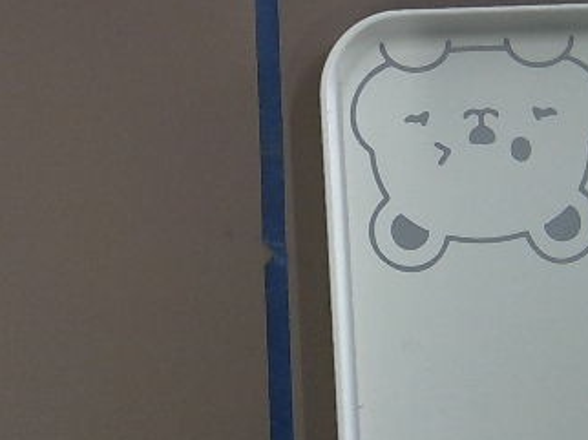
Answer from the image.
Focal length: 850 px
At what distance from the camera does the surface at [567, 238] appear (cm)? About 38.5 centimetres
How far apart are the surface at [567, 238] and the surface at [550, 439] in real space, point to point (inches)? About 3.4 inches
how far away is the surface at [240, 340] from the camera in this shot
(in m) About 0.364 metres
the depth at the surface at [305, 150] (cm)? About 36.8 centimetres
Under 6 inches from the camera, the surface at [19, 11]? No
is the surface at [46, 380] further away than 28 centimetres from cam Yes
